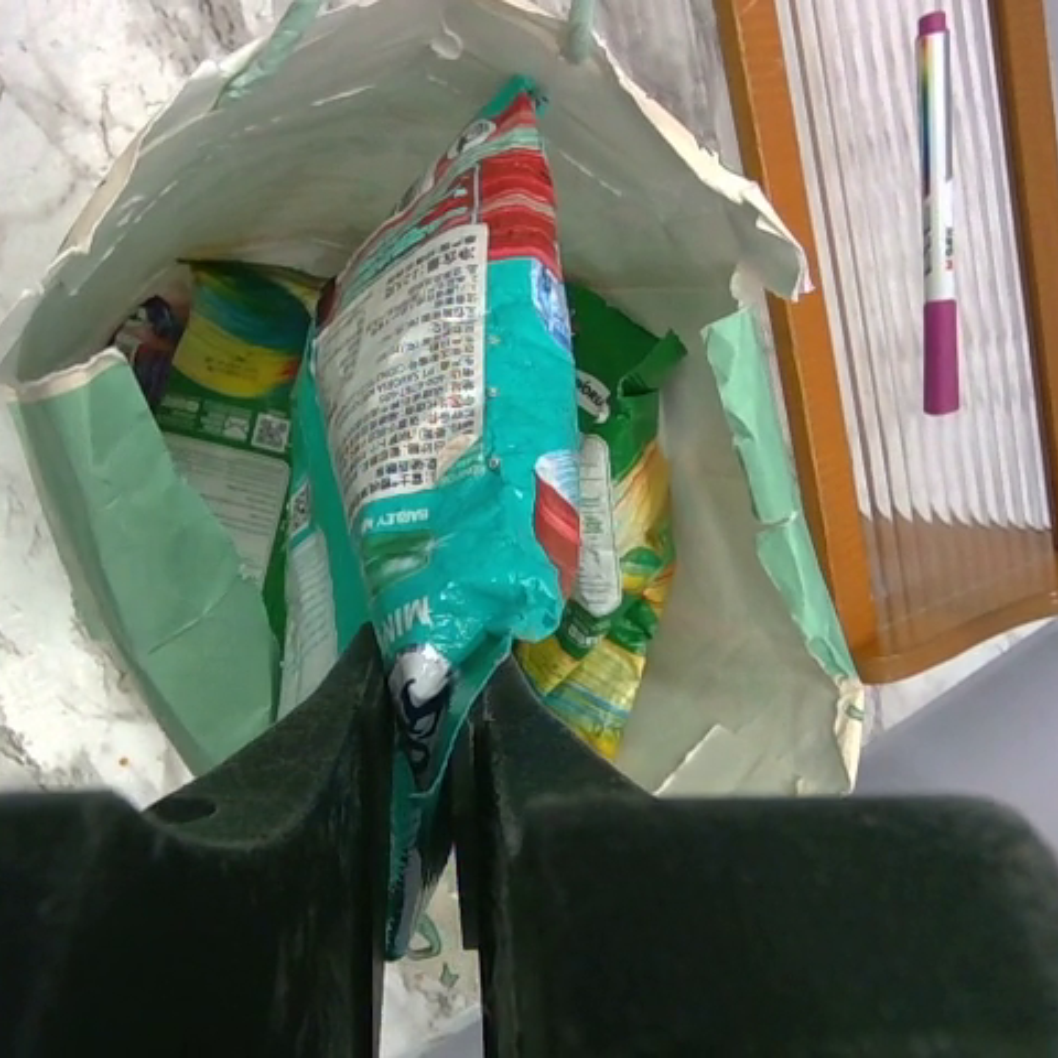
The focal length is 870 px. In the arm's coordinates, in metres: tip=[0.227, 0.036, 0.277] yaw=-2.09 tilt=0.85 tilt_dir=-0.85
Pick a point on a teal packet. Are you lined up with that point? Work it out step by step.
Teal packet: at (437, 347)
Going straight down, the gripper lands at: (274, 542)
Error right in the picture ≈ 0.001 m
Error up in the picture ≈ 0.049 m
Picture right, in the arm's axes = (cos(yaw), sin(yaw)) = (cos(-2.09), sin(-2.09)) = (-0.496, -0.868)
Picture up, in the arm's axes = (-sin(yaw), cos(yaw)) = (0.868, -0.496)
Move = error right * picture right + error up * picture up = 0.001 * (-0.496, -0.868) + 0.049 * (0.868, -0.496) = (0.042, -0.025) m
Target = tip + move = (0.227, 0.036) + (0.042, -0.025) = (0.269, 0.011) m
Distance to move = sqrt(0.042^2 + (-0.025)^2) = 0.049 m
Lined up (within 0.02 m)? 0.049 >= 0.02, so no
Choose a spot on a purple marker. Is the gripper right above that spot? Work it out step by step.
Purple marker: at (937, 331)
Going straight down, the gripper lands at: (274, 542)
Error right in the picture ≈ 0.232 m
Error up in the picture ≈ 0.075 m
Picture right, in the arm's axes = (cos(yaw), sin(yaw)) = (cos(-2.09), sin(-2.09)) = (-0.496, -0.868)
Picture up, in the arm's axes = (-sin(yaw), cos(yaw)) = (0.868, -0.496)
Move = error right * picture right + error up * picture up = 0.232 * (-0.496, -0.868) + 0.075 * (0.868, -0.496) = (-0.050, -0.239) m
Target = tip + move = (0.227, 0.036) + (-0.050, -0.239) = (0.177, -0.203) m
Distance to move = sqrt((-0.050)^2 + (-0.239)^2) = 0.244 m
Lined up (within 0.02 m)? 0.244 >= 0.02, so no
